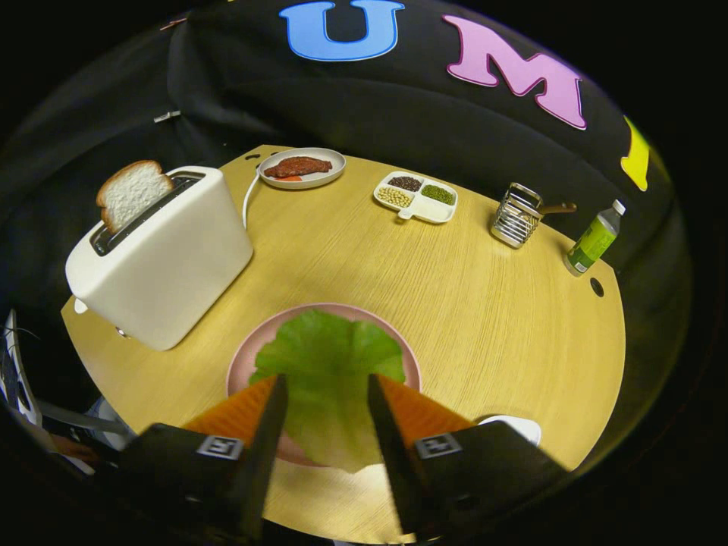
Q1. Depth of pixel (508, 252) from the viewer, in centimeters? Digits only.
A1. 40.0

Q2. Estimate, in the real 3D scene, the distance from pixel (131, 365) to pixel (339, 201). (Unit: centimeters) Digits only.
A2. 49.0

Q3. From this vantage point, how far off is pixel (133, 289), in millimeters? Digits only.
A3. 160

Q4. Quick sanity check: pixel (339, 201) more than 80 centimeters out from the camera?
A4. No.

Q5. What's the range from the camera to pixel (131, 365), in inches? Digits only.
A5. 8.4

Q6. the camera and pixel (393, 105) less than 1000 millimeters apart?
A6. Yes.

